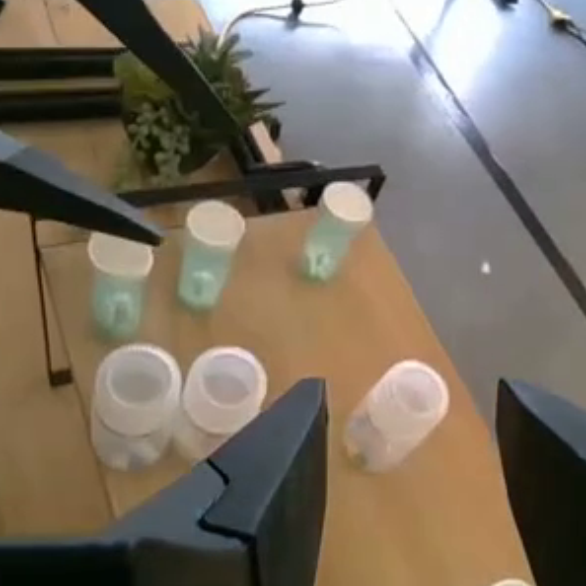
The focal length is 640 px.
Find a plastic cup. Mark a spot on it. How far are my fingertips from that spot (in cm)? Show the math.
Where the fingertips would meet: at (423, 402), depth ~ 10.9 cm
Plastic cup: at (202, 251), depth ~ 29.5 cm
Forward = object depth - fingertip depth = 29.5 - 10.9 = 18.6 cm
Right of the fingertips ~ -8.4 cm
Down from the fingertips ~ -3.8 cm
Straight-line distance = sqrt(forward**2 + right**2 + down**2) = sqrt(18.6**2 + (-8.4)**2 + (-3.8)**2) = 20.8 cm
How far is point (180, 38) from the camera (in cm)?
67.6
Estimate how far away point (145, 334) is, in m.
0.322
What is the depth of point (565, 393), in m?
1.746
